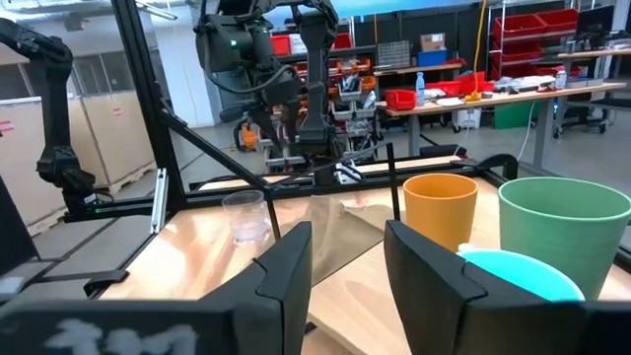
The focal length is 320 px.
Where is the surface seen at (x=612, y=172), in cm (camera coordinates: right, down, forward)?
(234.3, -5.8, 251.3)

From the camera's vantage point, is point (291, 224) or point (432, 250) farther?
point (291, 224)

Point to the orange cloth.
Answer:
[347, 257]

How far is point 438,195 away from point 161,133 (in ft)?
1.880

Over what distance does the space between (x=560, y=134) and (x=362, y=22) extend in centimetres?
256.4

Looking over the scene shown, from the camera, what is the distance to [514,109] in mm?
3600

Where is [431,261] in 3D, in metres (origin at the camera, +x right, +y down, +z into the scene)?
(0.027, 0.019, 0.074)

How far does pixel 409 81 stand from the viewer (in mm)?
3677

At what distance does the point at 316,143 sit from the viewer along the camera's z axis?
0.681m

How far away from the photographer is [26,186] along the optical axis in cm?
258.0

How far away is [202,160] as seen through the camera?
371.9 centimetres

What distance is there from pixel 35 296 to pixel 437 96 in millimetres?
2858

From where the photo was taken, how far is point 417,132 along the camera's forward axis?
2579mm

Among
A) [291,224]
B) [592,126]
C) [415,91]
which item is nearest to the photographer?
[291,224]

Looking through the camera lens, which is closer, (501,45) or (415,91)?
(415,91)

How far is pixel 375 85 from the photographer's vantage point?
7.008 ft

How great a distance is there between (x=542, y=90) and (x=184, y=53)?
4.615 m

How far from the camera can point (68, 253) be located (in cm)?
229.2
